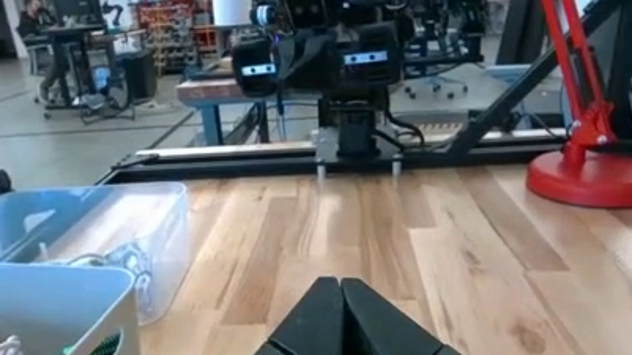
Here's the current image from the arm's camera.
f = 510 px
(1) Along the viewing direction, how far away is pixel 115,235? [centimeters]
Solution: Depth: 58.4cm.
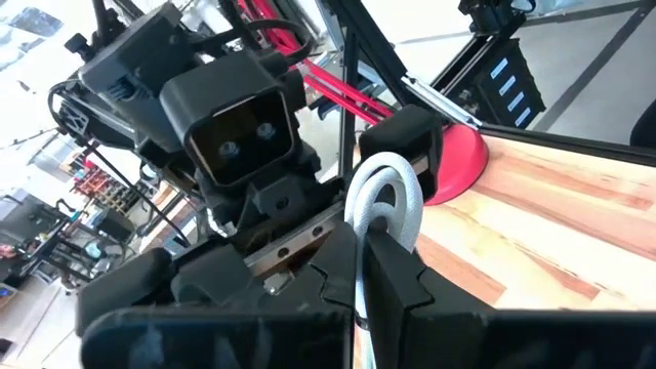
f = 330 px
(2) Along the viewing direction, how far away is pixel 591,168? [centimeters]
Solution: Depth: 36.7cm.
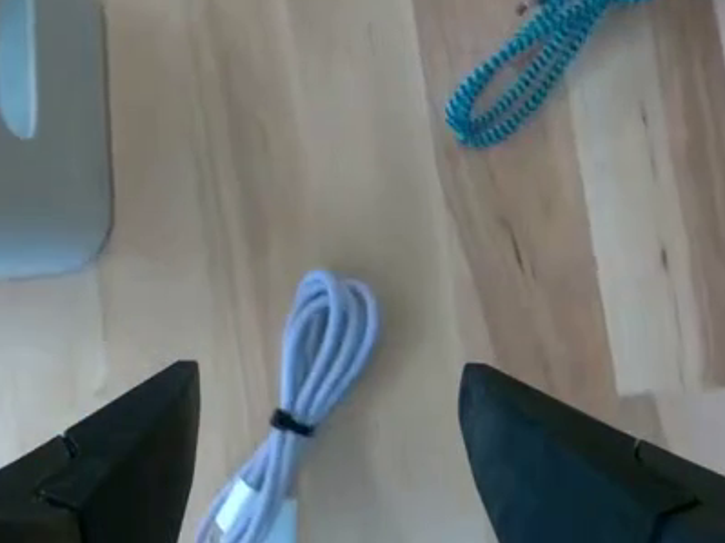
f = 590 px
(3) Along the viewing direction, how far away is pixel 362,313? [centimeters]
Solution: Depth: 19.9cm.
